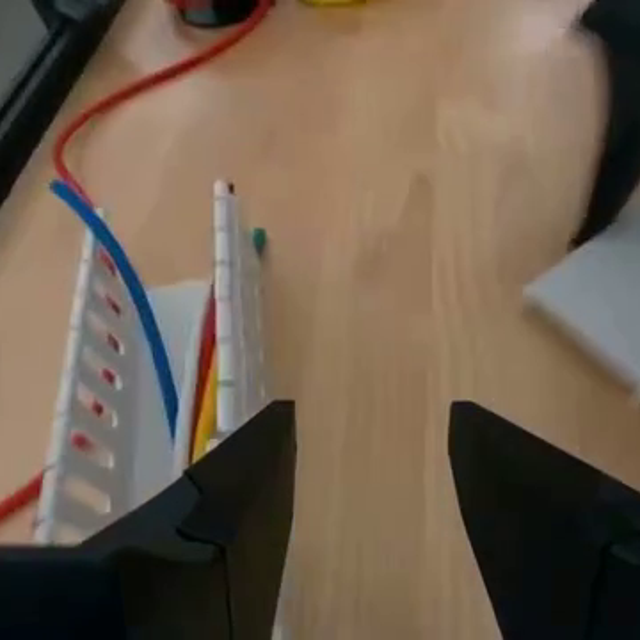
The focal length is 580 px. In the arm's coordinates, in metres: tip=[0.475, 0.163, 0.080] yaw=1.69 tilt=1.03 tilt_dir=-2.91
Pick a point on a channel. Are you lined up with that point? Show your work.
Channel: at (155, 383)
Where the gripper would land if lowered vertically: (410, 548)
Offset right in the picture ≈ -0.089 m
Offset up in the picture ≈ 0.063 m
Picture right, in the arm's axes = (cos(yaw), sin(yaw)) = (cos(1.69), sin(1.69)) = (-0.119, 0.993)
Picture up, in the arm's axes = (-sin(yaw), cos(yaw)) = (-0.993, -0.119)
Move = offset right · picture right + offset up · picture up = -0.089 · (-0.119, 0.993) + 0.063 · (-0.993, -0.119) = (-0.052, -0.096) m
Goal = tip + move = (0.475, 0.163) + (-0.052, -0.096) = (0.423, 0.067) m
Distance to move = √((-0.052)² + (-0.096)²) = 0.109 m
Lined up (within 0.02 m)? 0.109 ≥ 0.02, so no
